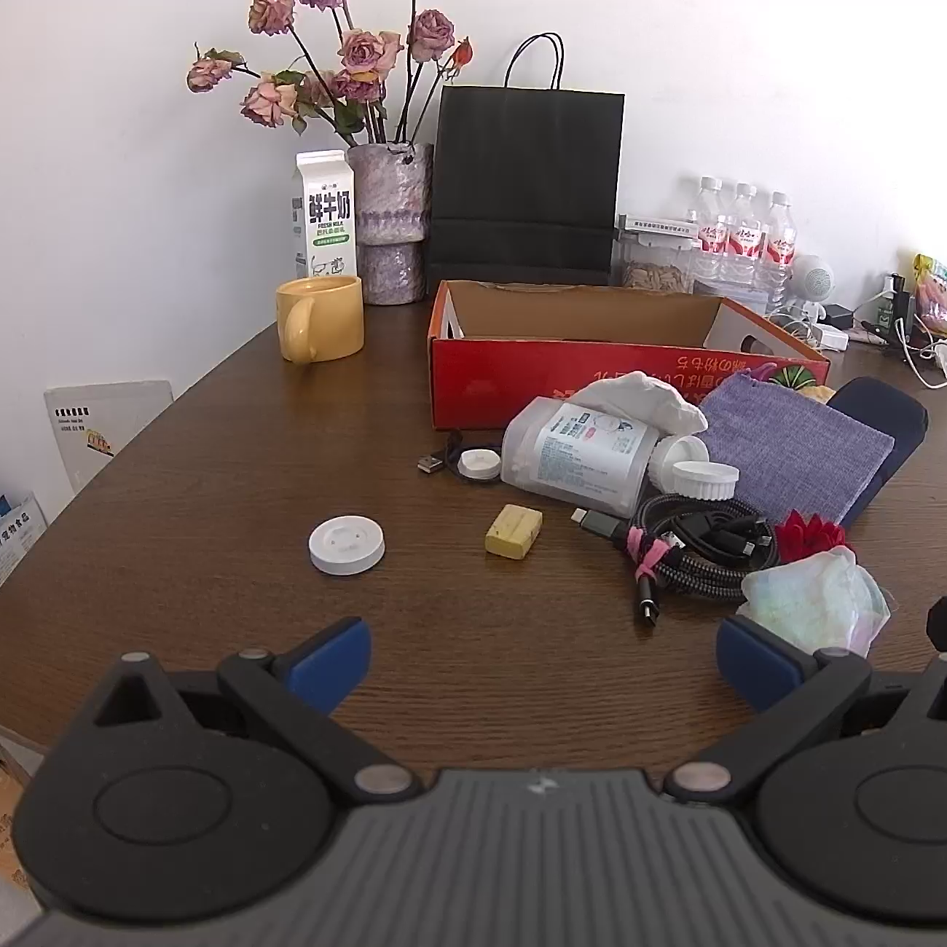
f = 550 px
The distance from the camera to the yellow mug at 319,310 is four hundred ninety-two millimetres.
The yellow eraser at 513,530 has a width of twenty-four millimetres.
The black paper bag at 525,162 and the red cardboard box at 505,347 differ in depth, and the closer of them is the red cardboard box.
